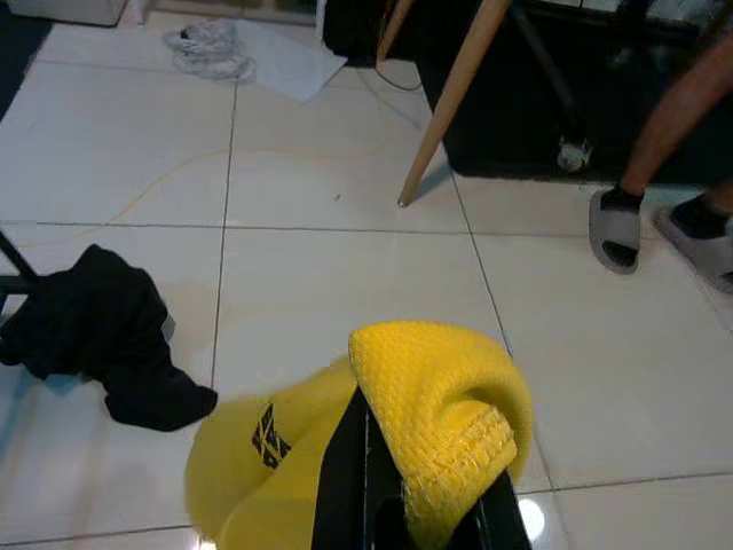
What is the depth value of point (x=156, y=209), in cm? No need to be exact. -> 100 cm
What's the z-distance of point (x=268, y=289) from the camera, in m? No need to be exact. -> 0.93 m
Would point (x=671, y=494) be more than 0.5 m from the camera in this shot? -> yes
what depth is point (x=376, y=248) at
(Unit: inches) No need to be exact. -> 41 in
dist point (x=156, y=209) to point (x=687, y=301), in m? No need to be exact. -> 1.23 m
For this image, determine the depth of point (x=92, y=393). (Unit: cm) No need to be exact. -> 77 cm
